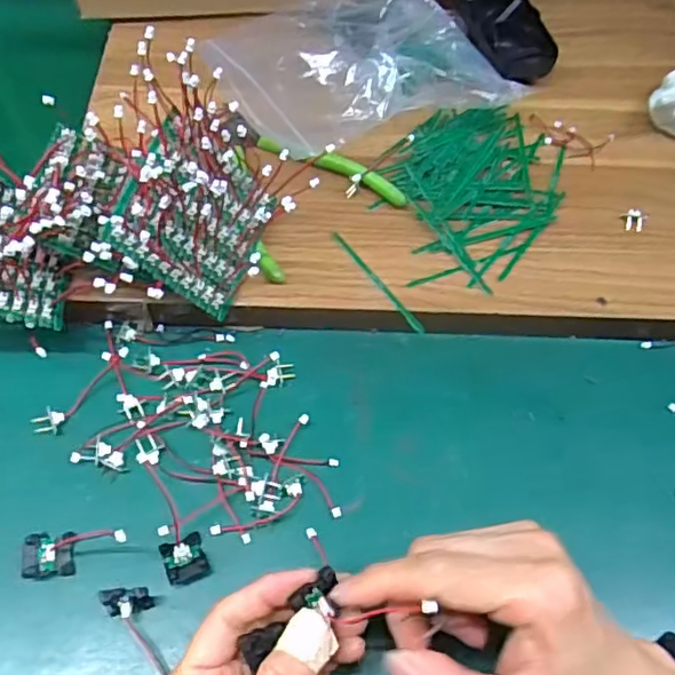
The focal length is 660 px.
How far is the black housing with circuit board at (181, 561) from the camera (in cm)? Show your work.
Opposite edges: (187, 535), (202, 578)
True size ≈ 2.3 cm
Size in pixels = sqrt((202 - 187)^2 + (578 - 535)^2) = 46 px
Distance from the camera = focal length * true size / size in pixels = 660 * 2.3 / 46 = 33.0 cm
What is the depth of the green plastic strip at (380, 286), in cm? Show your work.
Opposite edges: (334, 232), (423, 333)
True size ≈ 8.1 cm
Size in pixels = sqrt((423 - 334)^2 + (333 - 232)^2) = 135 px
Distance from the camera = focal length * true size / size in pixels = 660 * 8.1 / 135 = 39.6 cm
